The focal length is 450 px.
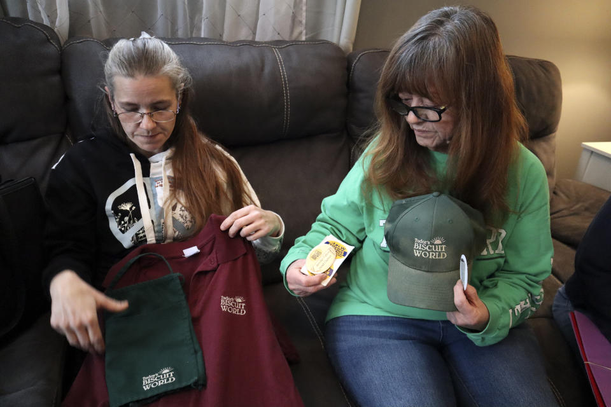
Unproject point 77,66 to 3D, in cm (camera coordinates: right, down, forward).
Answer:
(-71, -43, 139)

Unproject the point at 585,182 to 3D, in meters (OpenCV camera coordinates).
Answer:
(1.52, -0.11, 2.42)

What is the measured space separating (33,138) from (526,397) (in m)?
1.54

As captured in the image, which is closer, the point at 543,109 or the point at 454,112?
the point at 454,112

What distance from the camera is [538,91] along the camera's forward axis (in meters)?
2.01

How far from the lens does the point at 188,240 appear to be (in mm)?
1177

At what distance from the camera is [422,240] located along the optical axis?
3.21 feet

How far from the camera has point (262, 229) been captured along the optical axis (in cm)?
115

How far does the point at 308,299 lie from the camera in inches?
59.0

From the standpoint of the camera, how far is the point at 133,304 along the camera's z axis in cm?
101

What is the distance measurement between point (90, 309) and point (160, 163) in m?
0.48

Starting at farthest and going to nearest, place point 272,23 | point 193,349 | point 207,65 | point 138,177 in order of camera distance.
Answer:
point 272,23
point 207,65
point 138,177
point 193,349

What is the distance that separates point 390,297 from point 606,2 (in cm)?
271

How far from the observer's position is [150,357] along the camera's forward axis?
961mm

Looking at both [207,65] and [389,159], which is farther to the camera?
[207,65]

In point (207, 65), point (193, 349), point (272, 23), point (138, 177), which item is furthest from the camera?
point (272, 23)

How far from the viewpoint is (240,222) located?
43.9 inches

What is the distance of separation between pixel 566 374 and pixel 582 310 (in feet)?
0.64

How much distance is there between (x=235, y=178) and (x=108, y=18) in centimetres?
89

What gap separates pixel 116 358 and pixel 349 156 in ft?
3.99

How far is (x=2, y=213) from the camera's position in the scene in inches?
40.4

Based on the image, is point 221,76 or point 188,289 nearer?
point 188,289

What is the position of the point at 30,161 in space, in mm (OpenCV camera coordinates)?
(-844, -130, 1370)
